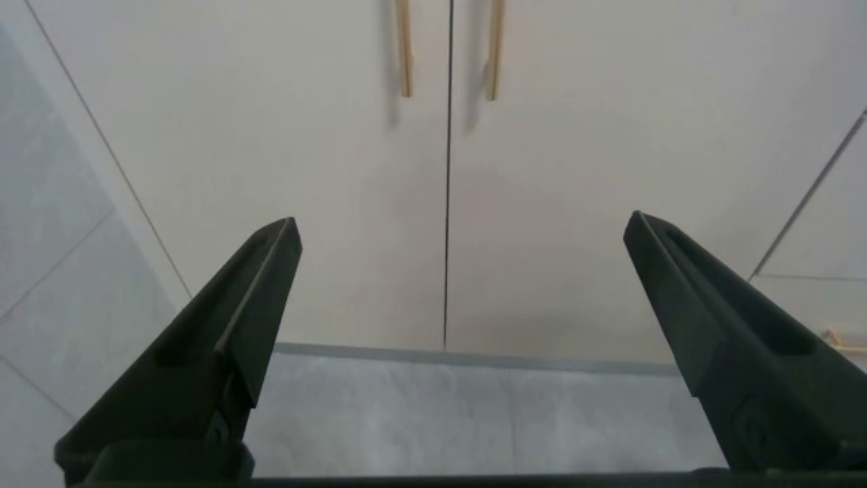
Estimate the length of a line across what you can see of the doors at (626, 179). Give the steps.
True size ≈ 38.1 cm
Opposite edges: (453, 176), (812, 183)
Apparent size = √((812 - 453)² + (183 - 176)²) = 359 px
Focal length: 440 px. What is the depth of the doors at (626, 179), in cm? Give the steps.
Depth = focal length · true size / apparent size = 440 · 38.1 / 359 = 46.7 cm
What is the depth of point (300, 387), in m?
0.781
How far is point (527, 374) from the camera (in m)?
0.803
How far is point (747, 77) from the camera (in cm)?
39.4
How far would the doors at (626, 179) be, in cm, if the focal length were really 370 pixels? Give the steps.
Depth = focal length · true size / apparent size = 370 · 38.1 / 359 = 39.3 cm
